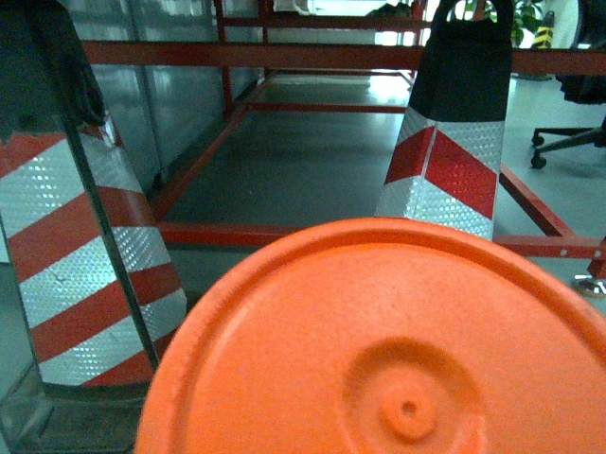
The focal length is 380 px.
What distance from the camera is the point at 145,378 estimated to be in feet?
2.024

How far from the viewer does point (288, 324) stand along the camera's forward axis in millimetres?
81

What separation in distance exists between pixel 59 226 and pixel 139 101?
2.914ft

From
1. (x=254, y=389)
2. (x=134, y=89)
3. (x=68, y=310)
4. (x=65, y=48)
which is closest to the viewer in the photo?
(x=254, y=389)

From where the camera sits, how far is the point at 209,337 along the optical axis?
0.080m

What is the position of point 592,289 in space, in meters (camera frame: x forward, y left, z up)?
(0.985, -0.725, -0.140)

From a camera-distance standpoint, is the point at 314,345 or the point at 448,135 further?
the point at 448,135

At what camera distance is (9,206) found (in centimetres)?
48.0

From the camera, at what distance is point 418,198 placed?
52.3 centimetres

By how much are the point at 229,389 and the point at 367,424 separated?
0.089 ft

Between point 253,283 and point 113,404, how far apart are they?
2.233 ft

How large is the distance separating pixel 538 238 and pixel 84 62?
995mm

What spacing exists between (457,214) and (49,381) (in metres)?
0.681

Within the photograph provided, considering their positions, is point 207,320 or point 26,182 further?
point 26,182

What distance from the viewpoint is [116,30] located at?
42.91 inches

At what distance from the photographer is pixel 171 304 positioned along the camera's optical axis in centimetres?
68.3

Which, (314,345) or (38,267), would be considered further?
(38,267)

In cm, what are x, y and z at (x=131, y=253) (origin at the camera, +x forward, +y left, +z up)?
(56.1, 26.6, -2.5)

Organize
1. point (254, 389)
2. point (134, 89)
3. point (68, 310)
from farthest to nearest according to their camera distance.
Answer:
1. point (134, 89)
2. point (68, 310)
3. point (254, 389)

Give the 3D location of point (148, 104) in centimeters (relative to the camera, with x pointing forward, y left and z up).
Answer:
(129.5, 55.8, 44.9)

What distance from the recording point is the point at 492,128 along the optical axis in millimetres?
491

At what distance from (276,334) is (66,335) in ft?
2.040

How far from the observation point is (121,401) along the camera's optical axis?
628 mm
